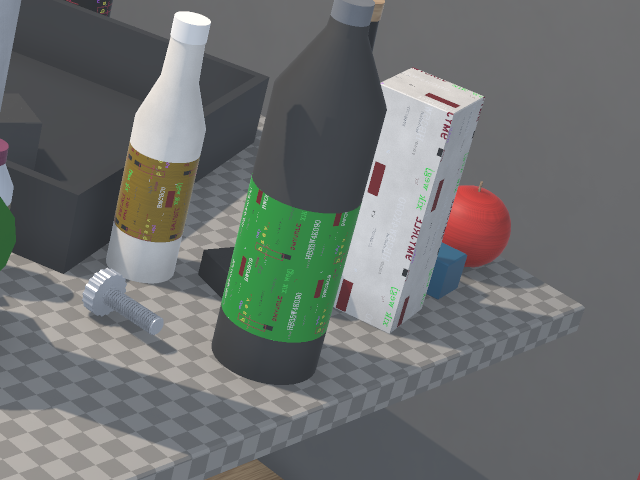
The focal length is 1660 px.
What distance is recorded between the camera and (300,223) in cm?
125.5

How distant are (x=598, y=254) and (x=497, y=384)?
234 mm

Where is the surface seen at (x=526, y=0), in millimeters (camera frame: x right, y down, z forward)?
(239, -277, 1922)

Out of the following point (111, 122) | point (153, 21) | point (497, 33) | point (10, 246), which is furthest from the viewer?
point (153, 21)

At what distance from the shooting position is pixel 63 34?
177.5 centimetres

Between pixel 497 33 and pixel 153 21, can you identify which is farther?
pixel 153 21

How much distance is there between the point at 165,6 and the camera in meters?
2.326

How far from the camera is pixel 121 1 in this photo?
2.384 metres

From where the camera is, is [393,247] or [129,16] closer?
[393,247]

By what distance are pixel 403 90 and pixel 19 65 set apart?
565mm

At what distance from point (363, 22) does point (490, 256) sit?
1.352ft

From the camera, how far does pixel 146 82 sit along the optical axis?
175.7 cm

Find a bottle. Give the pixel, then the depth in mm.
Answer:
(302, 204), 1248 mm

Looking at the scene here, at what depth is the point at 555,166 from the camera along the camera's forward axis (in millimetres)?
1937

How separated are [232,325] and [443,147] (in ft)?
0.749

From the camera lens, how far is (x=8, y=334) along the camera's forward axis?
1.292m

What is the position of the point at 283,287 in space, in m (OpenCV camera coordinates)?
(-0.028, 0.037, 1.279)

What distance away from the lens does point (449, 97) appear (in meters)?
1.381
